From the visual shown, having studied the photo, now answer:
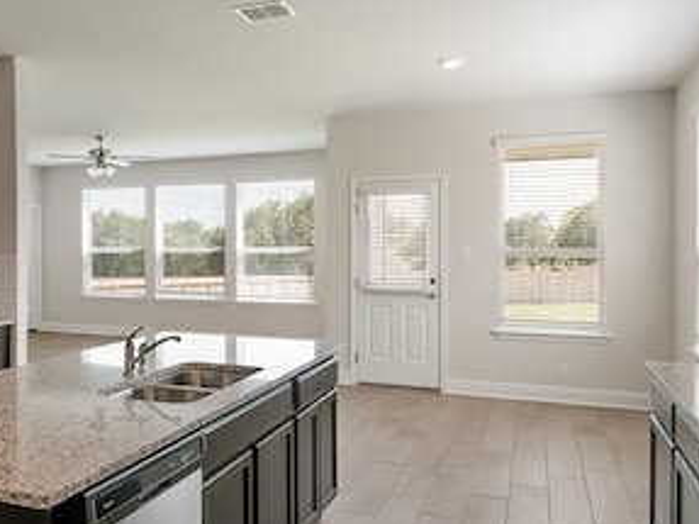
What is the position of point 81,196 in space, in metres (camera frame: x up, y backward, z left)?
(1.00, -10.42, 4.03)

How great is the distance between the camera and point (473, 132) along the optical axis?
6.89m

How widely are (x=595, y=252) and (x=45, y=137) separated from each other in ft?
18.9

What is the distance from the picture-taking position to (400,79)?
19.1ft

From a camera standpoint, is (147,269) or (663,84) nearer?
(663,84)

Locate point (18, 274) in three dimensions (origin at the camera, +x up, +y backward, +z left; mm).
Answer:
(-77, -4665, 2279)

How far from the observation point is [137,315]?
10090mm

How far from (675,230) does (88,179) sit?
7638mm

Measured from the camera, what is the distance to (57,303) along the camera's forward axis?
10.5 meters

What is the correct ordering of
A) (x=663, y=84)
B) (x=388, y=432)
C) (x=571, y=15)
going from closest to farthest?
(x=571, y=15)
(x=388, y=432)
(x=663, y=84)

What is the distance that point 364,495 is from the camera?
156 inches

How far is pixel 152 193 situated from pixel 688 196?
22.2 ft

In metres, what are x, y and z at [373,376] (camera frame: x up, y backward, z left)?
(-1.12, -7.12, -0.20)

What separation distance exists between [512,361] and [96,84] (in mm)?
4312

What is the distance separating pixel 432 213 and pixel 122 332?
5.27m

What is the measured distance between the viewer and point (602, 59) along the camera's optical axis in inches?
216

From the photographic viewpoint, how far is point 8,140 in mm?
4731

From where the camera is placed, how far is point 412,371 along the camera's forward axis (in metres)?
7.02

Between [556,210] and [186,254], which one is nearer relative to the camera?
[556,210]

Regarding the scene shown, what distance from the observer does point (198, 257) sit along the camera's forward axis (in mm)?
10025

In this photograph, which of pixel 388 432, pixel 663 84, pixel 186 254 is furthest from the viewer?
pixel 186 254

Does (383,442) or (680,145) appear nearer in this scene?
(383,442)

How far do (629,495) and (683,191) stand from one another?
9.38 ft
